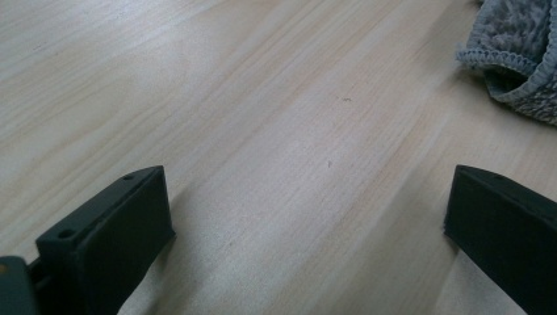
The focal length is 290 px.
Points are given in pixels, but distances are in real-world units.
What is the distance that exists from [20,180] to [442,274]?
154 mm

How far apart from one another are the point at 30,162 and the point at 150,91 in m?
0.05

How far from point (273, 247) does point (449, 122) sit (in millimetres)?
89

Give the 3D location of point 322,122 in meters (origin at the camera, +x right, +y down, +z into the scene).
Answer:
(0.018, -0.015, 0.119)

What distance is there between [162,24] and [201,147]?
0.08m

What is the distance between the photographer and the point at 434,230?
9.9cm

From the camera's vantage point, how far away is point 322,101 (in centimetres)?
12.4

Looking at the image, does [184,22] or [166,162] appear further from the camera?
[184,22]

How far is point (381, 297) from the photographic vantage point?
0.09 metres

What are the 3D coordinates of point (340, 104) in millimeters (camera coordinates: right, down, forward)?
(27, -23, 123)

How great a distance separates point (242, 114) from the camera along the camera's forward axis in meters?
0.12

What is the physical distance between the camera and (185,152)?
0.11 m

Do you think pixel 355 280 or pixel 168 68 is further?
pixel 168 68

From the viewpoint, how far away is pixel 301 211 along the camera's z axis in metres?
0.10

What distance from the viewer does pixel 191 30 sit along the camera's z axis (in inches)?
5.58

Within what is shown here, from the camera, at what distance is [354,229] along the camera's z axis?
0.10 m

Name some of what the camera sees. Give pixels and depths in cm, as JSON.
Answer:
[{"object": "cloth", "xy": [519, 45], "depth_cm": 10.4}]

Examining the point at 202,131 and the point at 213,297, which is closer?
the point at 213,297
